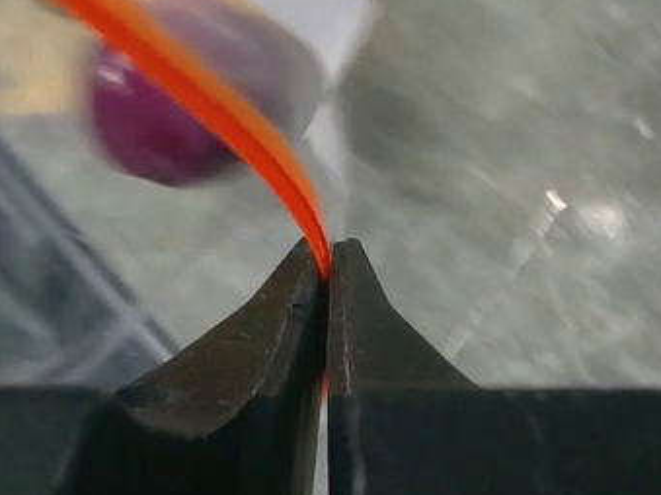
Question: Which lies at a shorter distance from the camera: the surface at (613, 123) or the surface at (301, 269)?
Answer: The surface at (301, 269).

Question: Along the viewing direction, how far away is the surface at (2, 61)?
Answer: 51.3 centimeters.

Question: Which lies at a shorter distance from the camera: the surface at (548, 242) or the surface at (238, 289)?
Answer: The surface at (548, 242).

